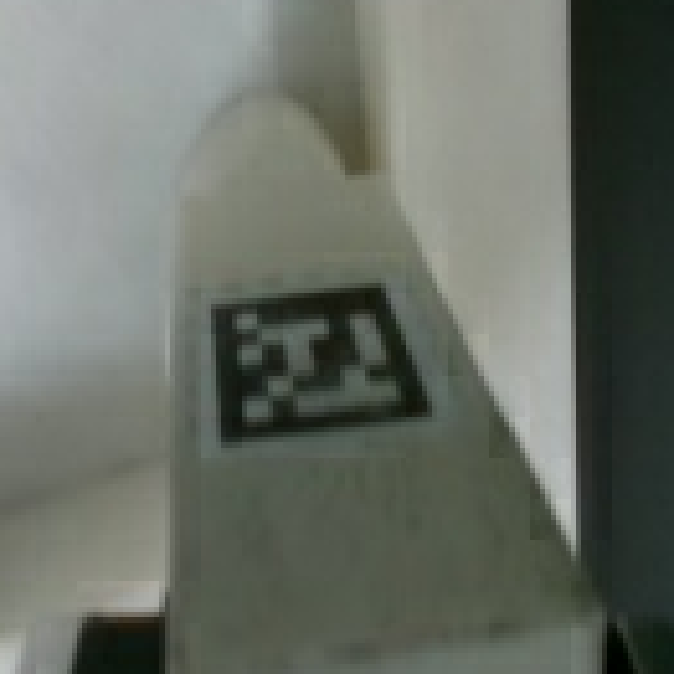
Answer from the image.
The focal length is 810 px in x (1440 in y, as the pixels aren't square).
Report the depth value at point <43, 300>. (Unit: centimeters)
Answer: 14.3 centimeters.
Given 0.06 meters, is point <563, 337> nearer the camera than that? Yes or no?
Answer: No.
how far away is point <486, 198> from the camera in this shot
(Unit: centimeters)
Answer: 12.2 centimeters.
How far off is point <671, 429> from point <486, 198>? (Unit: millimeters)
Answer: 69 millimeters.
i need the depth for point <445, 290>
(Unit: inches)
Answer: 4.9 inches.
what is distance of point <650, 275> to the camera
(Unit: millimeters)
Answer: 161 millimeters.
